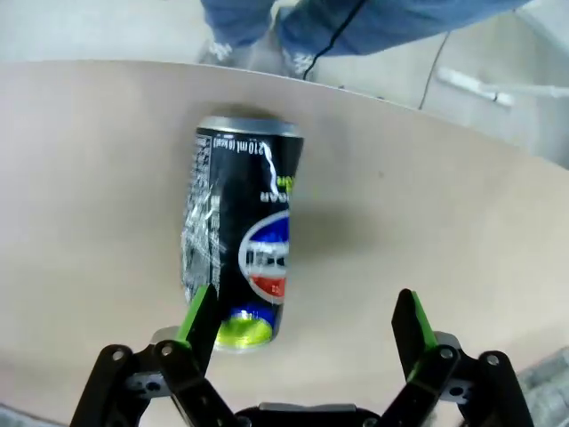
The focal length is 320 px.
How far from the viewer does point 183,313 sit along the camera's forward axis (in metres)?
0.198

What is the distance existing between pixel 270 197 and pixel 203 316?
0.059 metres

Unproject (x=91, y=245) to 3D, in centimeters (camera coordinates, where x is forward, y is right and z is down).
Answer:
(16.9, -11.0, 1.5)

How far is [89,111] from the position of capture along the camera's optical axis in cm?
15.3

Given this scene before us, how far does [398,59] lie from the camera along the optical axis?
1.158 meters

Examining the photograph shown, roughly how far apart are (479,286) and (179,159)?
0.327 m

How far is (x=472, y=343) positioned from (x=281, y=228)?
34.1 cm

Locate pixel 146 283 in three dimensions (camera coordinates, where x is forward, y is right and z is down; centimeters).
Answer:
(18.5, -8.1, 3.9)

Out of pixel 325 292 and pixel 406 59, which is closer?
pixel 325 292

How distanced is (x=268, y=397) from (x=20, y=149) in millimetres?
253

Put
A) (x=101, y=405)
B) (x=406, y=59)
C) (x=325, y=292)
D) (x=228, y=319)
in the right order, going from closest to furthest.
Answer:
(x=101, y=405) → (x=228, y=319) → (x=325, y=292) → (x=406, y=59)

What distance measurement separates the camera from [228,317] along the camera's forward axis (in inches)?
5.96

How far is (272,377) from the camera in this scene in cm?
23.4

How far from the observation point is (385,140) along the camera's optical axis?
219 mm

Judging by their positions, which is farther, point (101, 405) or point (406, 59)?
point (406, 59)

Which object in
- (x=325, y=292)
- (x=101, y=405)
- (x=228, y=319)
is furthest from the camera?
(x=325, y=292)

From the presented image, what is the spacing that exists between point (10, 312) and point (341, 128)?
257 mm

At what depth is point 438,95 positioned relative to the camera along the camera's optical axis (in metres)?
1.252

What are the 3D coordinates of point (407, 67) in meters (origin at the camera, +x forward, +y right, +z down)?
(1.181, 0.549, -0.646)

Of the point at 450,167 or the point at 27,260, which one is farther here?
the point at 450,167

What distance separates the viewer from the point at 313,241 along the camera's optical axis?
217 mm

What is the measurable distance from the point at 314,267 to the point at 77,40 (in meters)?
1.129

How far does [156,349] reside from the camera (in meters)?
0.097
